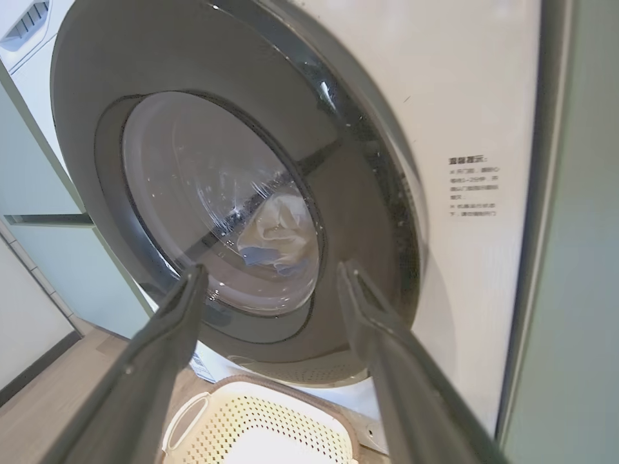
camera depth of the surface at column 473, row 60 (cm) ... 17.9
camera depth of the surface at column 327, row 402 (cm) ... 48.0
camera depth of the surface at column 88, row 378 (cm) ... 79.2
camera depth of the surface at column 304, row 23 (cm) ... 18.9
